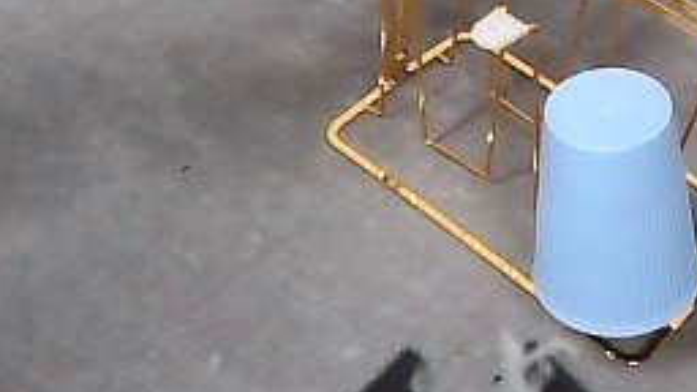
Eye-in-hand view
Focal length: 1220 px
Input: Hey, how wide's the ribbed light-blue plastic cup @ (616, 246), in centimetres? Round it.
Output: roughly 7 centimetres
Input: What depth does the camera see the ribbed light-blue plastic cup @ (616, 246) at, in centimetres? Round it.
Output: roughly 54 centimetres
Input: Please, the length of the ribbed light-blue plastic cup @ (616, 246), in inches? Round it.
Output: roughly 5 inches
